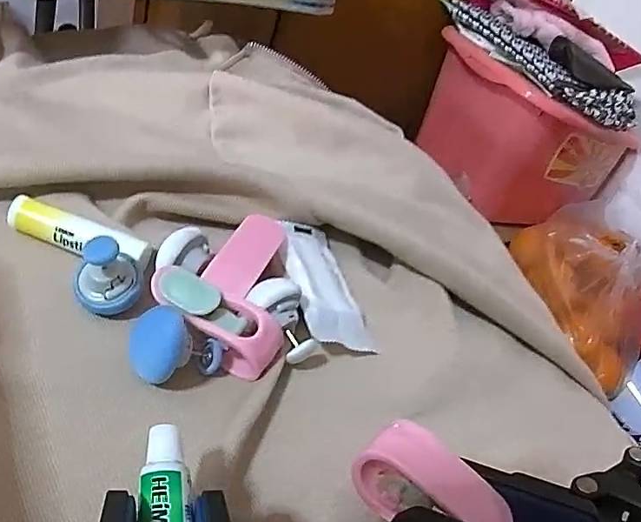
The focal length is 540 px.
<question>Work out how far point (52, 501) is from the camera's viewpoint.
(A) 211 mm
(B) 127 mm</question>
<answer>B</answer>
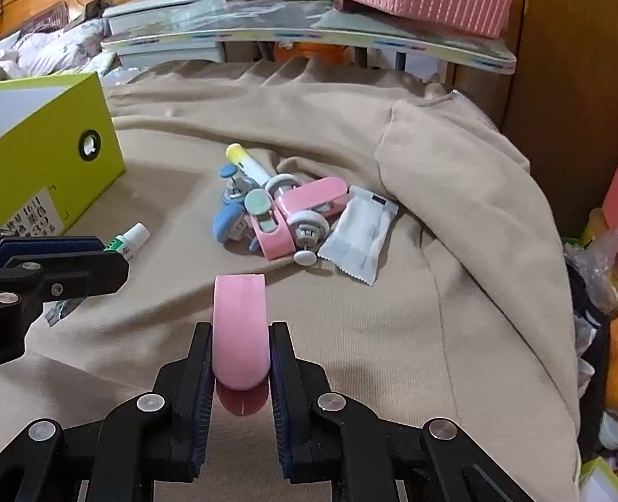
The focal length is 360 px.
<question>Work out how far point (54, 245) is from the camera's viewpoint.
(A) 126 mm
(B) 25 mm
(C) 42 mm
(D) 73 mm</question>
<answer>A</answer>
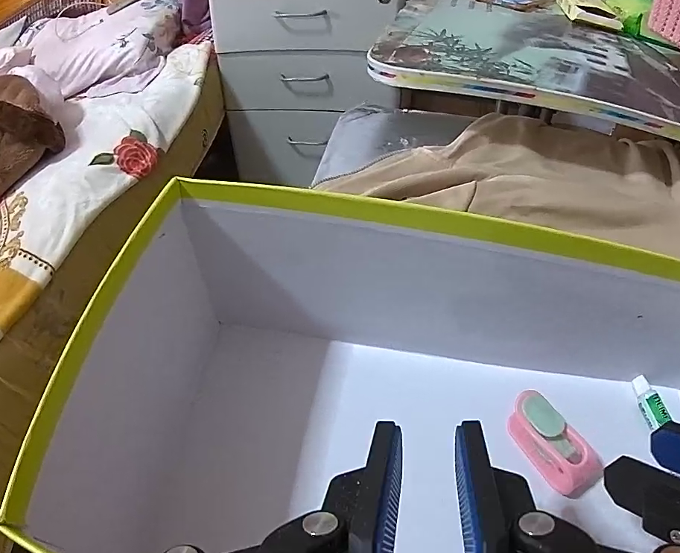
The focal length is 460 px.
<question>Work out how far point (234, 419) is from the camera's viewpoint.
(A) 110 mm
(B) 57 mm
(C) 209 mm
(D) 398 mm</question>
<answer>C</answer>
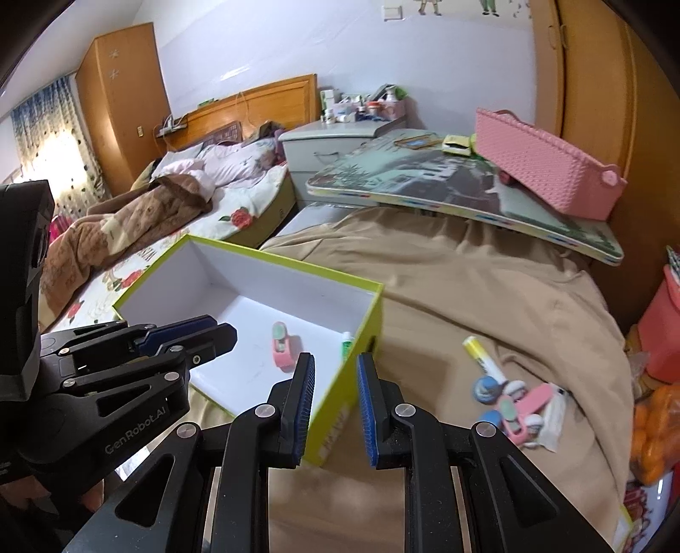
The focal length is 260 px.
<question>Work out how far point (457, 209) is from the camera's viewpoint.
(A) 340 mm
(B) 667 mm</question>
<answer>A</answer>
